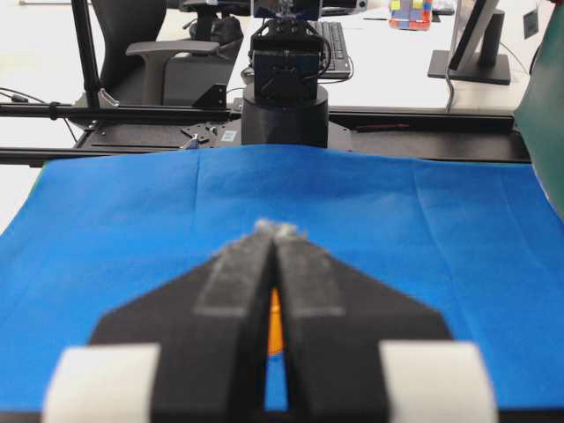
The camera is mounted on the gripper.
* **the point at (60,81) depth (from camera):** 2.17 meters
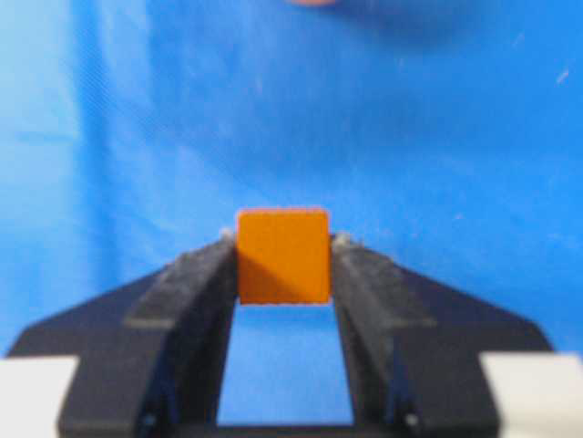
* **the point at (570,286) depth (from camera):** 0.24 meters
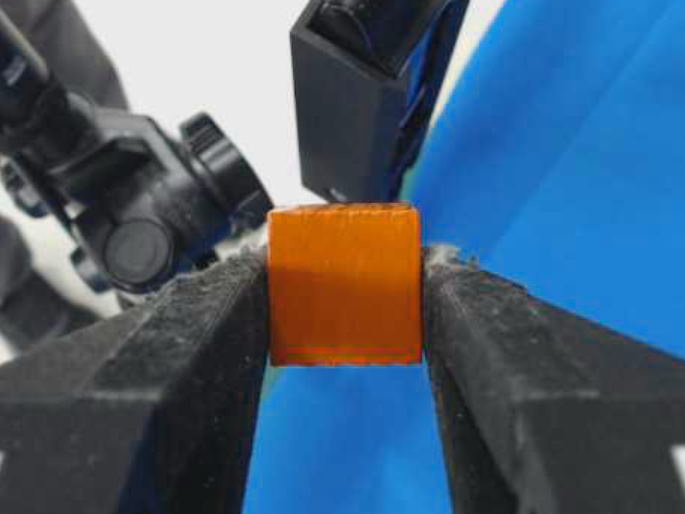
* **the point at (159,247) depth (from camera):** 0.31 meters
